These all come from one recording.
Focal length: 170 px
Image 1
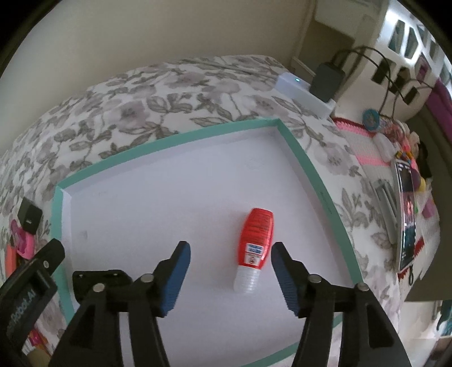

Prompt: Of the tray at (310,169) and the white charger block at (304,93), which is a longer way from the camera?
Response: the white charger block

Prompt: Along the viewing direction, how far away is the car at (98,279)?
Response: ~0.107 m

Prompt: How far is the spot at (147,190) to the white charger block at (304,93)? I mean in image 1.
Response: ~0.292 m

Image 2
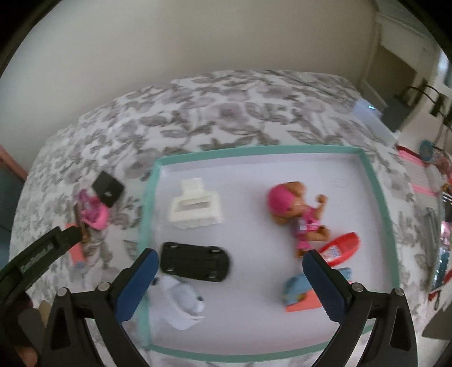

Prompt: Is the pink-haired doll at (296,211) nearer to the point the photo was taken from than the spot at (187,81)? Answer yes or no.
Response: yes

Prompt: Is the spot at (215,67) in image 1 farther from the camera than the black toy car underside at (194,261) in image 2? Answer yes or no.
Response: yes

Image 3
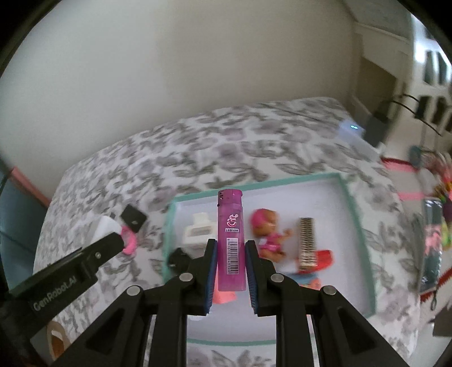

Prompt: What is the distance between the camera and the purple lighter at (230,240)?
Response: ~0.121 m

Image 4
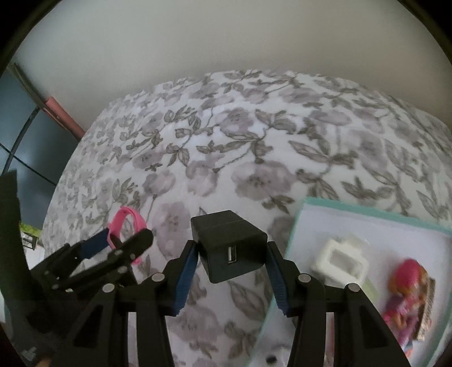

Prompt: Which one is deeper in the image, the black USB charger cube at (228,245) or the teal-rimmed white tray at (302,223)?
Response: the teal-rimmed white tray

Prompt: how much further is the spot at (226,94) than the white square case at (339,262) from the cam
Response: ~0.180 m

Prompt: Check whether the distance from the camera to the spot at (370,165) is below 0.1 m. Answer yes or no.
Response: no

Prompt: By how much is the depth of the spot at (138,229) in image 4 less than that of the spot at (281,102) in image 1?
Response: 0.110 m

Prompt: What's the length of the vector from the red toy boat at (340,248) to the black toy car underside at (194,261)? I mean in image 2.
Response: ~0.149 m

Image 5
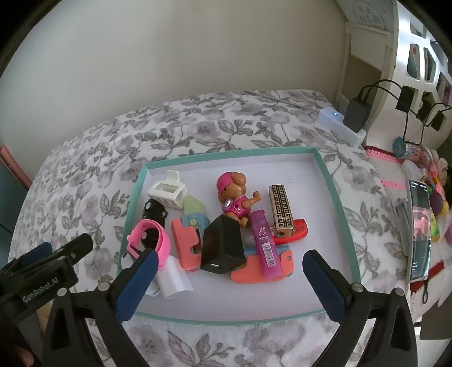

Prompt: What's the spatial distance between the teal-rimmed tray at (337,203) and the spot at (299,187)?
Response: ~0.065 m

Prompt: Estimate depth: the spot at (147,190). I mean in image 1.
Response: ~0.171 m

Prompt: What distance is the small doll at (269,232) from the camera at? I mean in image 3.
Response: ~0.227 m

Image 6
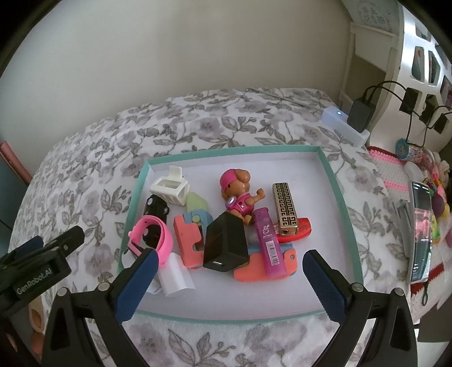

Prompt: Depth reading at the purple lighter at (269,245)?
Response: ~0.174 m

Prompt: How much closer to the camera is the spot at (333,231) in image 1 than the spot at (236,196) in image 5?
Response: 0.061 m

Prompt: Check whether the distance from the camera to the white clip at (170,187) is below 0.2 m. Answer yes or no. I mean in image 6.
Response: no

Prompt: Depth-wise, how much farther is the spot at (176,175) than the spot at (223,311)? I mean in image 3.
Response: ~0.155 m

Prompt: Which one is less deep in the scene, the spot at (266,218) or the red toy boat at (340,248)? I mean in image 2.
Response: the red toy boat at (340,248)

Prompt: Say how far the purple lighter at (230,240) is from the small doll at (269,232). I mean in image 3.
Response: ~0.119 m

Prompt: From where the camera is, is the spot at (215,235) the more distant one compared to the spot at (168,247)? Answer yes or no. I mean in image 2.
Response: yes

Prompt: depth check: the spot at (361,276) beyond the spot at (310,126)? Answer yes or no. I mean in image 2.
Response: no

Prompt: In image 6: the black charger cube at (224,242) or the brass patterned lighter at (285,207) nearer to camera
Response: the black charger cube

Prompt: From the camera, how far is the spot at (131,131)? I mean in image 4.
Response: ~0.367 m

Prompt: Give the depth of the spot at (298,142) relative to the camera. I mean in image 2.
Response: ~0.241 m

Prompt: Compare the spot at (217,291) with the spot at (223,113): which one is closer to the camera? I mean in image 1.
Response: the spot at (217,291)

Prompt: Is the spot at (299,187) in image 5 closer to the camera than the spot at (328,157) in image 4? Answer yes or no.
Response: no

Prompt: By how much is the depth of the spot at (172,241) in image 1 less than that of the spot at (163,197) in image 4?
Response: 0.093 m

